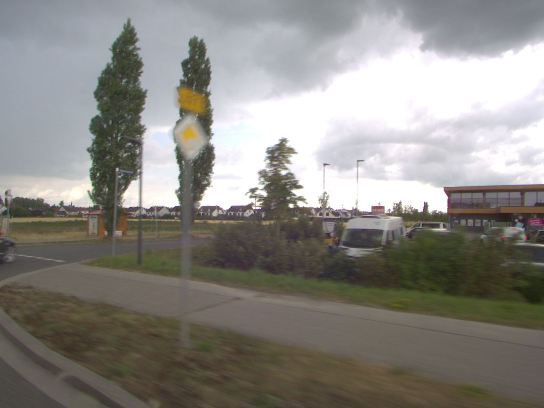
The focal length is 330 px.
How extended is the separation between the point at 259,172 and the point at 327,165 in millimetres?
14619

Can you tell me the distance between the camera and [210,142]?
14.1 feet

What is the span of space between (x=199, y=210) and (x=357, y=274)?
68.0 feet

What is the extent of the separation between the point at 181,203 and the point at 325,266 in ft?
63.6

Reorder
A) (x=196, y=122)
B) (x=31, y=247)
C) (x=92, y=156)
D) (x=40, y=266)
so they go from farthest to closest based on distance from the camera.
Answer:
(x=92, y=156) → (x=31, y=247) → (x=40, y=266) → (x=196, y=122)

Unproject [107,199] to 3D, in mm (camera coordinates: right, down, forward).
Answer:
(-11565, -317, 23643)

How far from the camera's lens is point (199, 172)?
30.3 meters

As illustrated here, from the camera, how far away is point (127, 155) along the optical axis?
23213 mm

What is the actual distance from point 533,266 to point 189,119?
8749 millimetres

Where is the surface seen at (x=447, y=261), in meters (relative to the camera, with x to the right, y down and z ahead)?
(4.85, 1.52, 9.13)

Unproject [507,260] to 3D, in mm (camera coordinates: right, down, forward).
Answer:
(5720, 1312, 8045)

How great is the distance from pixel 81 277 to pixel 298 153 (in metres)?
9.01

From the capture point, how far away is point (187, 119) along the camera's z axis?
3940 mm

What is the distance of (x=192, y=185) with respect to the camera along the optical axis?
31.7m

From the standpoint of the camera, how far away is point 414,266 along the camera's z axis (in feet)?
29.6

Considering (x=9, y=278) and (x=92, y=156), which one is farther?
(x=92, y=156)

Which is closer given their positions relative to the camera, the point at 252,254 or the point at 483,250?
the point at 483,250

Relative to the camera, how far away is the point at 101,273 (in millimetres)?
9779

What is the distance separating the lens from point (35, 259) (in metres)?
12.8

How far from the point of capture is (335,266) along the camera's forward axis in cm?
1143

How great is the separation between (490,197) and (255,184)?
62322mm

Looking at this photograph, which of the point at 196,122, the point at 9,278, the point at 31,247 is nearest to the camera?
the point at 196,122

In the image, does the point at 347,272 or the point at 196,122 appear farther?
the point at 347,272
